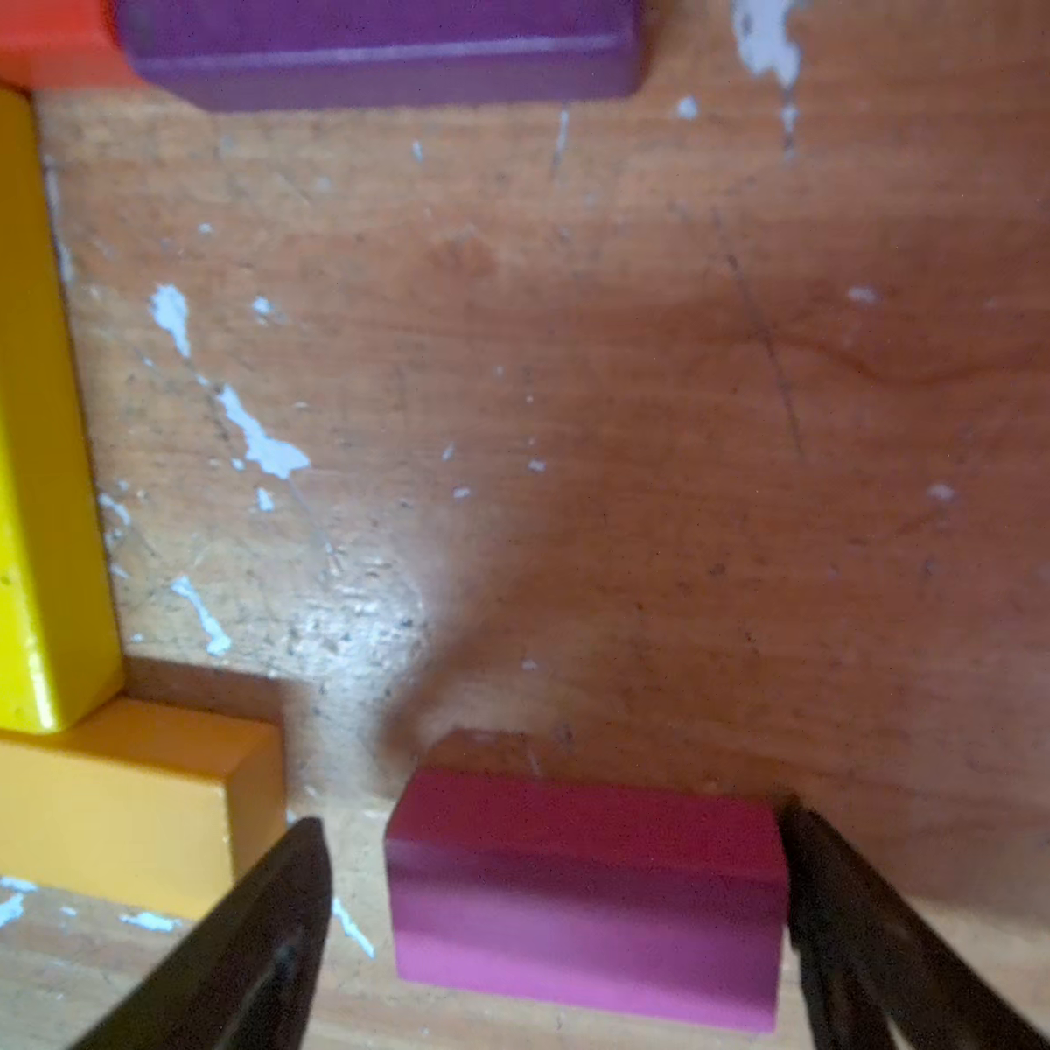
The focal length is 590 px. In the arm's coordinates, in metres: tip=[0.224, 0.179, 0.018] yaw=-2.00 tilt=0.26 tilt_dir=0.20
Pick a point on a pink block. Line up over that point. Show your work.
Pink block: pixel (581, 892)
Where the gripper would land: (562, 848)
Error right in the image: about 0.004 m
Error up in the image: about 0.001 m
Image right, in the arm's axes = (cos(yaw), sin(yaw)) = (cos(-2.00), sin(-2.00)) = (-0.416, -0.909)
Image up, in the arm's axes = (-sin(yaw), cos(yaw)) = (0.909, -0.416)
Move = error right * image right + error up * image up = 0.004 * (-0.416, -0.909) + 0.001 * (0.909, -0.416) = (-0.001, -0.004) m
Target = tip + move = (0.224, 0.179) + (-0.001, -0.004) = (0.223, 0.175) m
Length of the move = sqrt((-0.001)^2 + (-0.004)^2) = 0.004 m
Lined up to begin with (within 0.02 m)? 0.004 < 0.02, so yes
